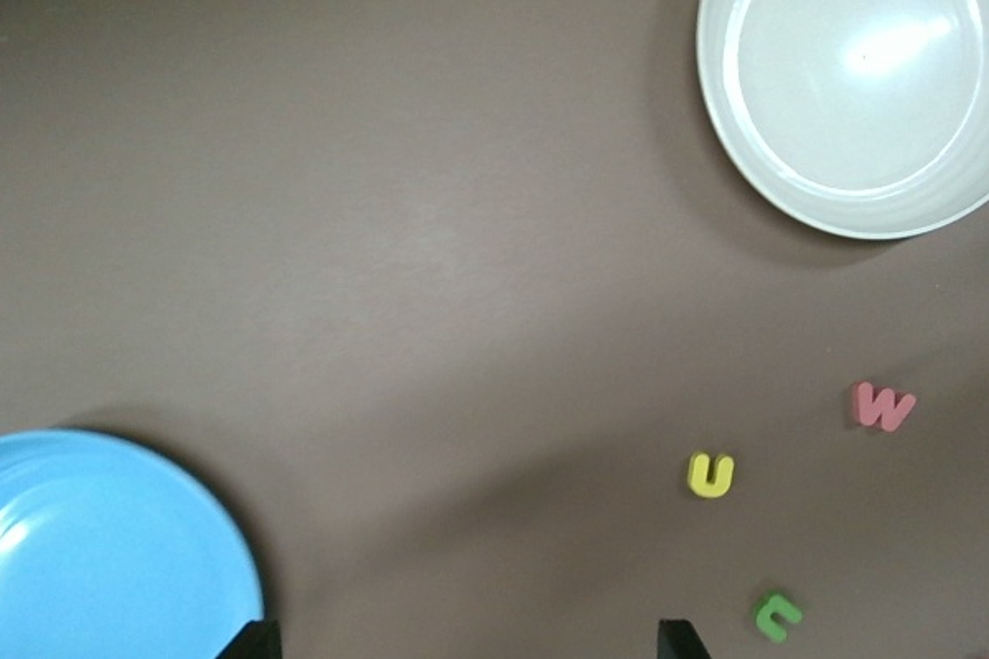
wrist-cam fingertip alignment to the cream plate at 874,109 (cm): right 20.8, up 20.0
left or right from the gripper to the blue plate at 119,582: left
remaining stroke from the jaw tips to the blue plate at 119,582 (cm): 17.9
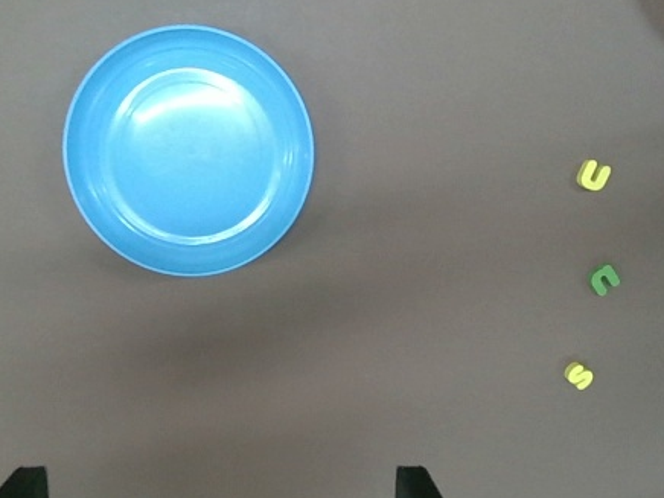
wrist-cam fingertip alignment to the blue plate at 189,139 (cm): left 4.8, up 12.9
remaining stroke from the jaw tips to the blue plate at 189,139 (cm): 33.1
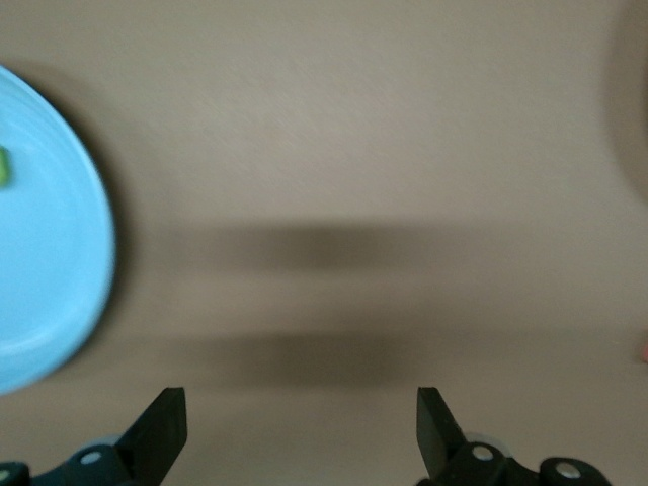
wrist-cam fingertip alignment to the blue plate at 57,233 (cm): left 15.0, up 6.5
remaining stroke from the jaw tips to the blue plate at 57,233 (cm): 7.2
